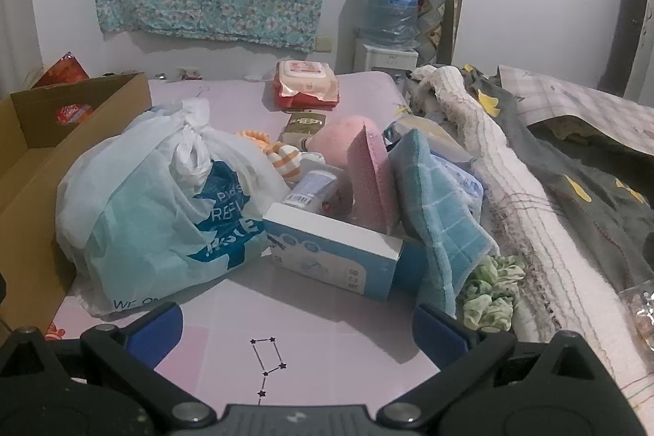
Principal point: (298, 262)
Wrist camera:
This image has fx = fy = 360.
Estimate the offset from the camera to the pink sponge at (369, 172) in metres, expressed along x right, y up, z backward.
(0.057, 0.040, -0.279)
